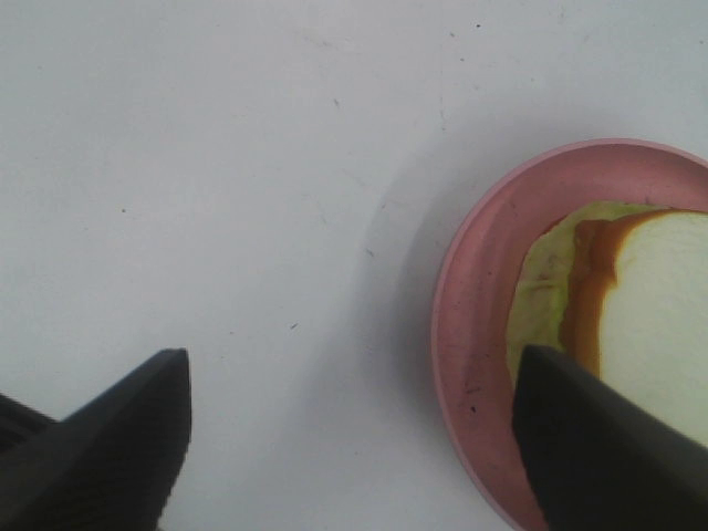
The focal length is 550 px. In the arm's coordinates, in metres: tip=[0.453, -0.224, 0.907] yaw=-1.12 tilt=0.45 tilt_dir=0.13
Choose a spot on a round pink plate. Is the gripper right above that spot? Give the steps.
Round pink plate: pixel (571, 176)
Going straight down, the gripper lands at: (297, 326)
Gap right in the image ≈ 0.143 m
Gap up in the image ≈ 0.079 m
Image right, in the arm's axes = (cos(yaw), sin(yaw)) = (cos(-1.12), sin(-1.12)) = (0.436, -0.900)
Image up, in the arm's axes = (-sin(yaw), cos(yaw)) = (0.900, 0.436)
Move = gap right × image right + gap up × image up = 0.143 × (0.436, -0.900) + 0.079 × (0.900, 0.436) = (0.133, -0.094) m
Goal = tip + move = (0.453, -0.224) + (0.133, -0.094) = (0.586, -0.318) m
Distance to move = √(0.133² + (-0.094)²) = 0.163 m
Lined up (within 0.02 m)? 0.163 ≥ 0.02, so no
